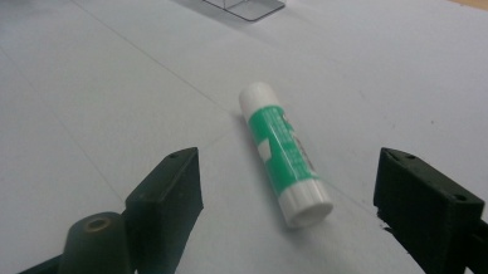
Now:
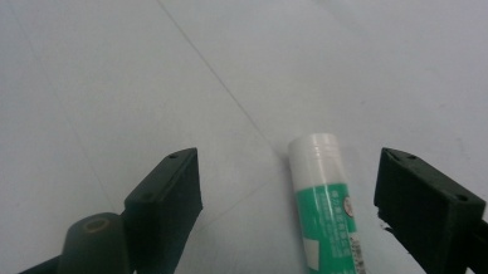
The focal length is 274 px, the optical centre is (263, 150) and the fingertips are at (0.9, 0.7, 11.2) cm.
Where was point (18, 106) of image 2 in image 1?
[10, 116]
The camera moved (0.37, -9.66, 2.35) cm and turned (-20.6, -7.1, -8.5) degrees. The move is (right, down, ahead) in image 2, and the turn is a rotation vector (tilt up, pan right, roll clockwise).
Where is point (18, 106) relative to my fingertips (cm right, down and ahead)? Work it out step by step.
Same point in image 1: (10, 116)
Lens distortion: small
Corrected for the turn = (10, 116) rotated by (20.6, 7.1, 8.5) degrees = (53, -22)
Disparity in y = -22 - 106 = -128 px
Pixels from centre = -22 - 150 = -172 px
Depth = (focal length * move down - pixels from centre * move ahead) / disparity = (274 * (-9.66) - (-172) * 2.35) / (-128) = (-2646.84 - (-404.2)) / (-128) = -2242.64 / (-128) = 17.5 cm
Right of the camera ≈ -15.8 cm
Down from the camera ≈ -2.9 cm
From the fingertips = (right, down, depth) - fingertips = (-15.8, -2.9, 17.5) - (0.9, 0.7, 11.2) = (-16.7, -3.6, 6.3) cm
Between the fingers? no
